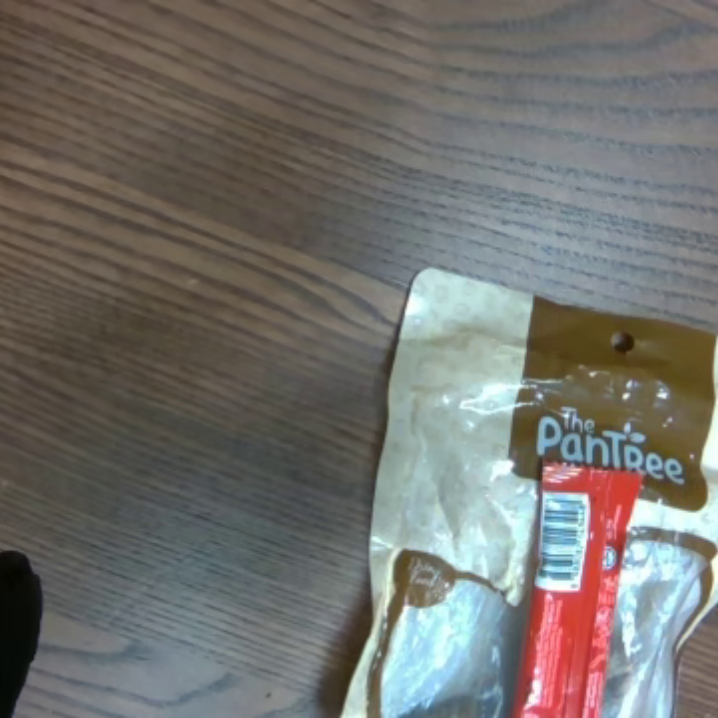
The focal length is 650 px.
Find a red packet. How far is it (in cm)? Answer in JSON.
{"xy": [585, 495], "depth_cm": 21.3}
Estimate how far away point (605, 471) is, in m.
0.21
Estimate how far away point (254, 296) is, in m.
0.23
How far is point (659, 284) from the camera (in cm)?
23.5
